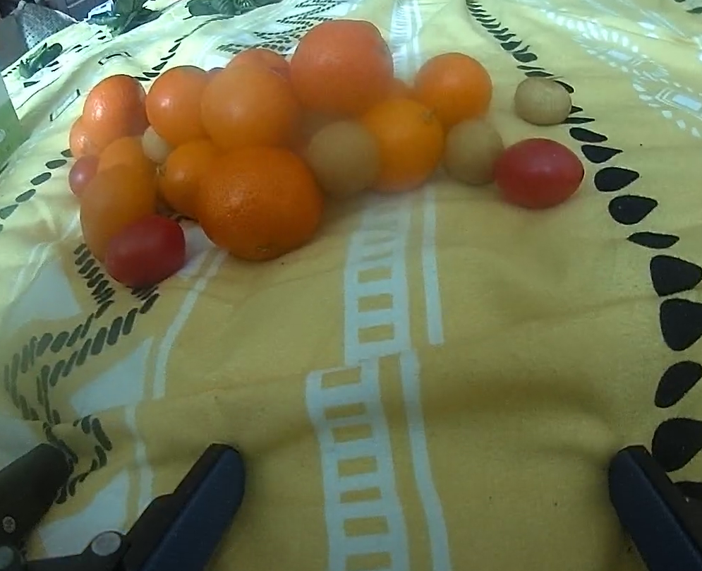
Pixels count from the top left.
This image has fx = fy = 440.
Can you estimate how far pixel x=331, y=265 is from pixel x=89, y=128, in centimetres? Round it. 19 cm
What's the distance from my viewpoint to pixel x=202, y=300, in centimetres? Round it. 14 cm
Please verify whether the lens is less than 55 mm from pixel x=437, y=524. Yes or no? no
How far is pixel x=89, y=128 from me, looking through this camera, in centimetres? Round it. 21 cm
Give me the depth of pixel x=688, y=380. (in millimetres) 88 mm
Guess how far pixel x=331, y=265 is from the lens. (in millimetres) 133 mm
